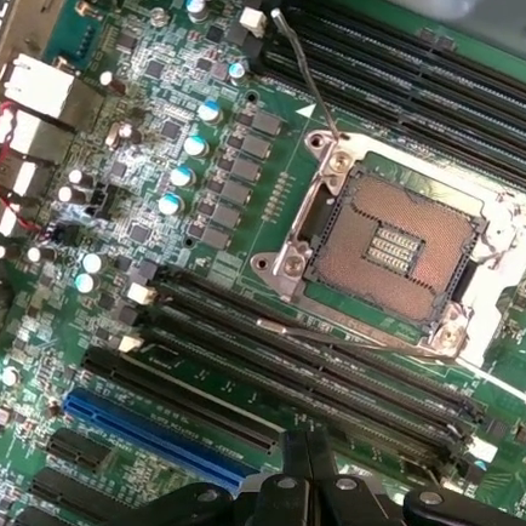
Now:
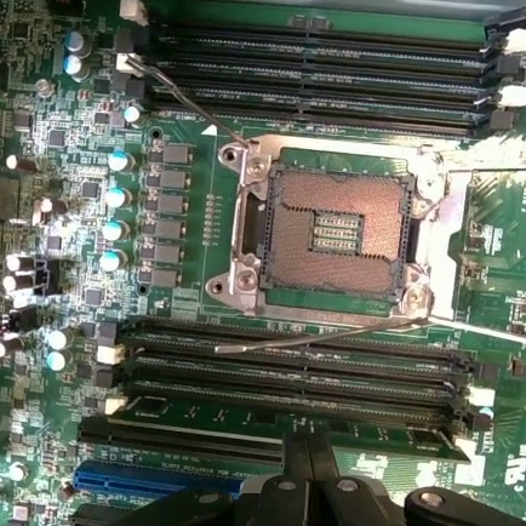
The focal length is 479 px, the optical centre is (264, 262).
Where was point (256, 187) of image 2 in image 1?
[332, 180]
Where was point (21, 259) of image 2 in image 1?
[83, 175]
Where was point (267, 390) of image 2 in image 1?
[276, 377]
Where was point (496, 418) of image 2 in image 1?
[485, 475]
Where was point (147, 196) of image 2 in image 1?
[223, 155]
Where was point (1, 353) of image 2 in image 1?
[35, 258]
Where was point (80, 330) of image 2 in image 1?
[116, 261]
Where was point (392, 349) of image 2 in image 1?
[409, 377]
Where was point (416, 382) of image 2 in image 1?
[421, 415]
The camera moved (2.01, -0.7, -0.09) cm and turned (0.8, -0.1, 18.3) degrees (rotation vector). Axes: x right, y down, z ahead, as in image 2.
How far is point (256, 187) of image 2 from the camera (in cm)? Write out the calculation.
Same point in image 1: (332, 180)
Lens distortion: small
With the camera's turn undone = (332, 180) rotated by (-0.8, 0.1, -18.3) degrees = (305, 169)
Disparity in x = 305 - 256 = 49 px
Pixels from centre = 305 - 264 = 41 px
Depth = (focal length * move right - pixels from centre * move ahead) / disparity = (479 * 2.01 - 41 * (-0.09)) / 49 = (962.79 - (-3.69)) / 49 = 966.48 / 49 = 19.7 cm
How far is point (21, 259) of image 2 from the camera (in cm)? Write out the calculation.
Same point in image 1: (83, 175)
Lens distortion: small
With the camera's turn undone = (83, 175) rotated by (-0.8, 0.1, -18.3) degrees = (67, 243)
Disparity in x = 67 - 21 = 46 px
Pixels from centre = 67 - 264 = -197 px
Depth = (focal length * move right - pixels from centre * move ahead) / disparity = (479 * 2.01 - (-197) * (-0.09)) / 46 = (962.79 - 17.73) / 46 = 945.06 / 46 = 20.5 cm
